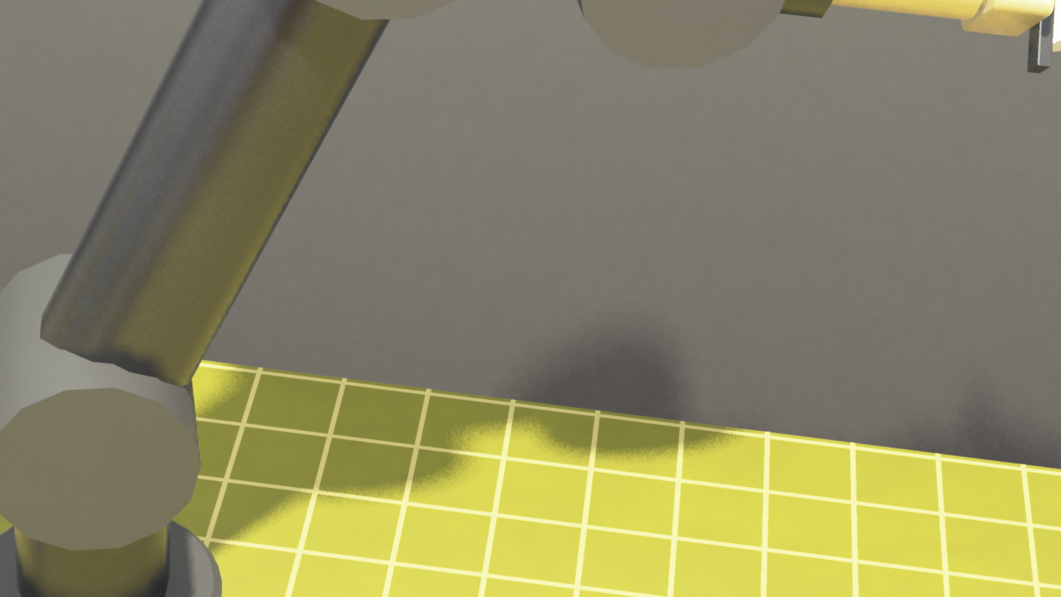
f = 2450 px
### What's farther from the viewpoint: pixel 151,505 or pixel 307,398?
Pixel 307,398.

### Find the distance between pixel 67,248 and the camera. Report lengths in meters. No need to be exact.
1.5 metres.

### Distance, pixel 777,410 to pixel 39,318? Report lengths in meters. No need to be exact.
0.6 metres.

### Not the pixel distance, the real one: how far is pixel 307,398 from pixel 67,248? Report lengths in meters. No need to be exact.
0.3 metres.

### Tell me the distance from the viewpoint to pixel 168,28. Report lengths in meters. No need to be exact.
1.4 metres.

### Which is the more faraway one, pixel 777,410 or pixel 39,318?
Pixel 777,410.

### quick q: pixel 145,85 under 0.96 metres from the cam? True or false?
False.

